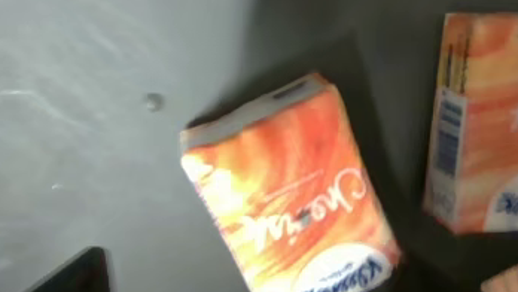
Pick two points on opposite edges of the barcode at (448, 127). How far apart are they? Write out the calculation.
Real size ≈ 2.5 cm
Edges: (445, 172), (451, 101)
Size in pixels = sqrt((451 - 445)^2 + (172 - 101)^2) = 71 px
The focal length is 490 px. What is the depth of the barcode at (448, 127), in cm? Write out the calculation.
Depth = focal length * real size / size in pixels = 490 * 2.5 / 71 = 17.3 cm
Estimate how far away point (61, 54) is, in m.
0.159
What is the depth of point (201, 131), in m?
0.159
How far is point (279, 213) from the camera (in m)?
0.146
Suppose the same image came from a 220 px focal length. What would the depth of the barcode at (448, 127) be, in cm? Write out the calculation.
Depth = focal length * real size / size in pixels = 220 * 2.5 / 71 = 7.7 cm
